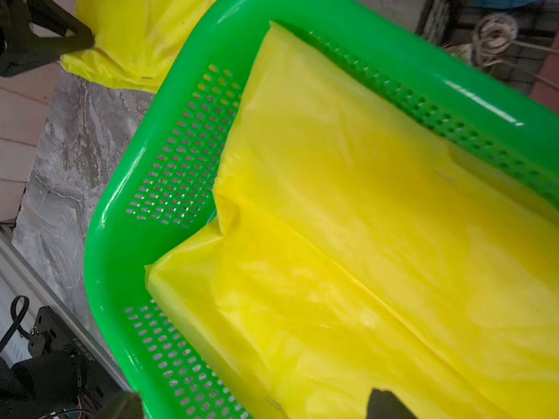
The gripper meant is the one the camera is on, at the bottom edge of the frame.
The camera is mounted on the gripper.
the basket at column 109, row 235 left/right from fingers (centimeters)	left: 11.9
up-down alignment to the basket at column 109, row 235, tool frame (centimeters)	down: 3.7
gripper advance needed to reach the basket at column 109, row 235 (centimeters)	16.2
